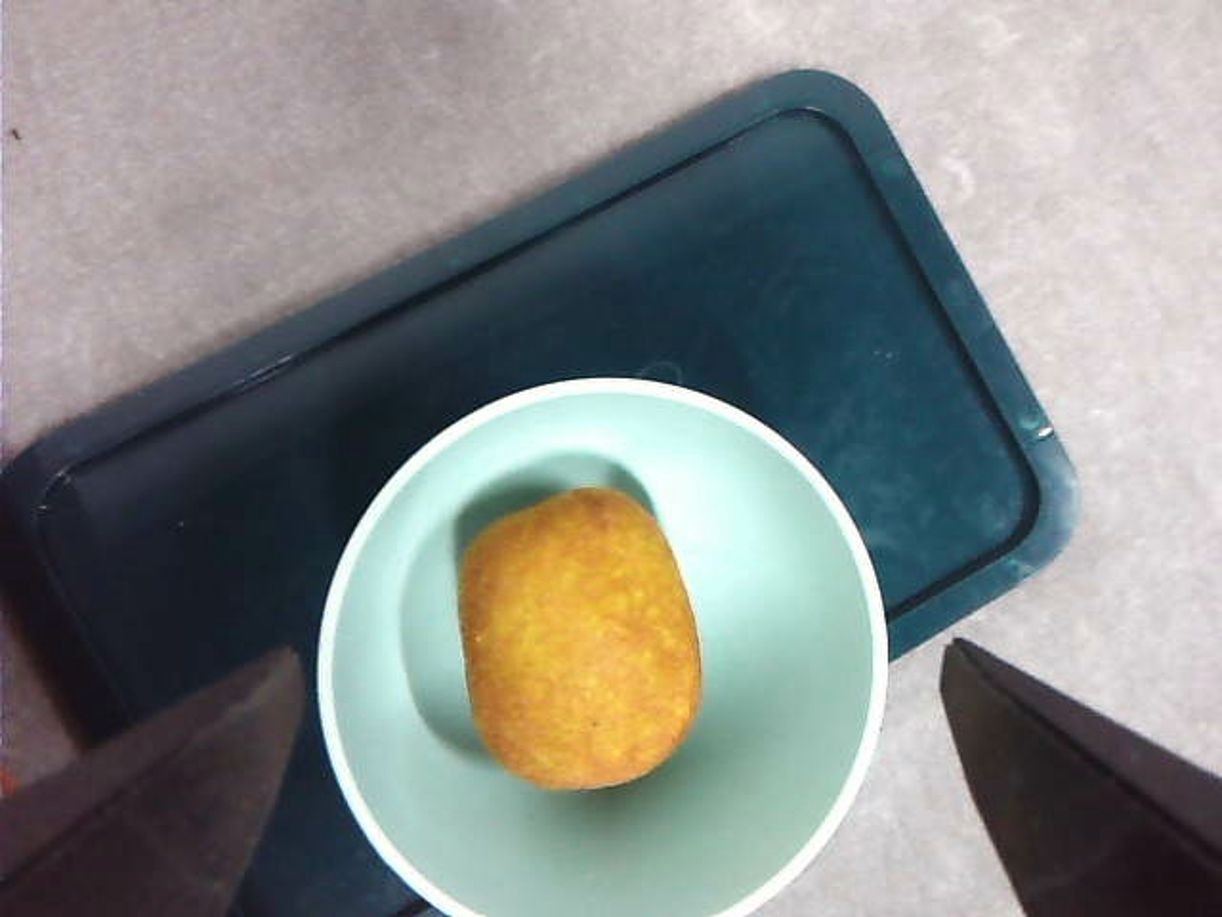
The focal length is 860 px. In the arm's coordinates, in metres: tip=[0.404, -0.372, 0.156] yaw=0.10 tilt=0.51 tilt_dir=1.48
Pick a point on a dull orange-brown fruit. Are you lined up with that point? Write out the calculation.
Dull orange-brown fruit: at (577, 640)
Spot straight below the gripper: (597, 638)
Offset right in the image: about -0.004 m
Offset up in the image: about -0.001 m
Image right, in the arm's axes = (cos(yaw), sin(yaw)) = (cos(0.10), sin(0.10)) = (0.995, 0.100)
Image up, in the arm's axes = (-sin(yaw), cos(yaw)) = (-0.100, 0.995)
Move = offset right * image right + offset up * image up = -0.004 * (0.995, 0.100) + (-0.001) * (-0.100, 0.995) = (-0.004, -0.001) m
Goal = tip + move = (0.404, -0.372) + (-0.004, -0.001) = (0.400, -0.373) m
Length of the move = sqrt((-0.004)^2 + (-0.001)^2) = 0.004 m
Lined up (within 0.02 m)? 0.004 < 0.02, so yes
